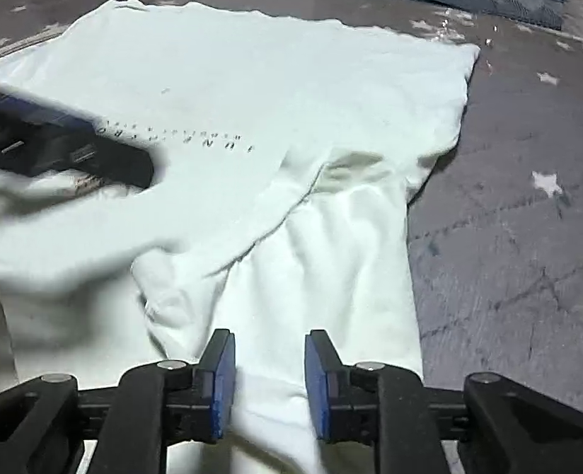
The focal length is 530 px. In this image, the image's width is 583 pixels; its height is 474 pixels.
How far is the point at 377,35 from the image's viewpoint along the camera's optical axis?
1.483 feet

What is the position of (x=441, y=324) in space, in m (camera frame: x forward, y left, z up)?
(0.203, -0.060, -0.035)

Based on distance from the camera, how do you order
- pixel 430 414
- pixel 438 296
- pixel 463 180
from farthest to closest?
1. pixel 463 180
2. pixel 438 296
3. pixel 430 414

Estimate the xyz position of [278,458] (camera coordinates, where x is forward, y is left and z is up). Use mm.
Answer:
(143, 3, -64)

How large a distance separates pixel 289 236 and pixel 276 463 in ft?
0.336

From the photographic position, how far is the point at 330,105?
33.7cm

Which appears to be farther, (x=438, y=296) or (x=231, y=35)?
(x=231, y=35)

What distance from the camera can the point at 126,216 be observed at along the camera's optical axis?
243mm

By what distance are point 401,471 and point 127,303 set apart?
0.160 m

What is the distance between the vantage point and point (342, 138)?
0.303 m

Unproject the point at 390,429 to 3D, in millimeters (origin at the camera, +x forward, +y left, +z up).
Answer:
(76, -15, -30)

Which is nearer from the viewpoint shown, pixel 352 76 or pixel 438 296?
pixel 438 296

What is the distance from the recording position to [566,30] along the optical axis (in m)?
1.507

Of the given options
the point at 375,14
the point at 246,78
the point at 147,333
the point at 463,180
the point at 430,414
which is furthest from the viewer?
the point at 375,14

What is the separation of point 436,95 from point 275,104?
0.377ft

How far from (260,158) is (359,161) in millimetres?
61

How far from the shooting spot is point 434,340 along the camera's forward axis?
7.74 inches

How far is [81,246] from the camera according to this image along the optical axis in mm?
226

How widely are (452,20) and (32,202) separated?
0.474 metres

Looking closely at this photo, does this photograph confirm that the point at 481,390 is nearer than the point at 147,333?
Yes

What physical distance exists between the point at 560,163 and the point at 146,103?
28.0 cm

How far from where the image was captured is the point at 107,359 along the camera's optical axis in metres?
0.180

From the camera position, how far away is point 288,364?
16.2 cm
